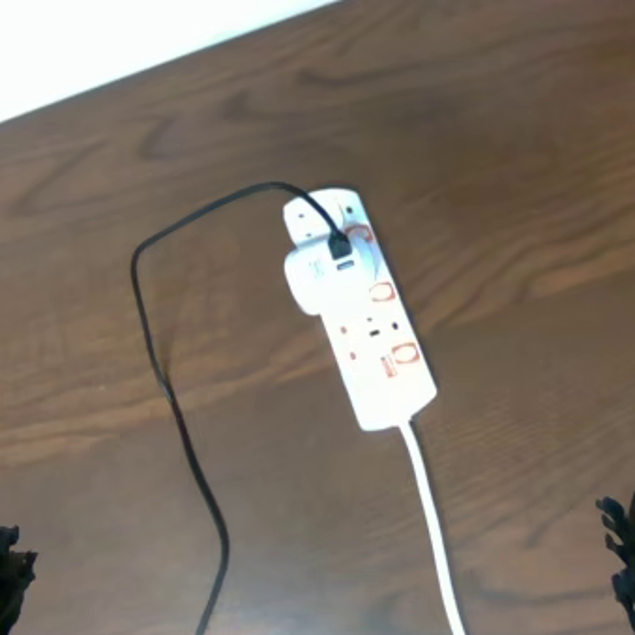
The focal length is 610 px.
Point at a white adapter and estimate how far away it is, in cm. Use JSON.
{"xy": [343, 289], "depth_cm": 46.3}
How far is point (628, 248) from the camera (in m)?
0.495
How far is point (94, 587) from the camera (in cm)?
48.4
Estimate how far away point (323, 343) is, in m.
0.510
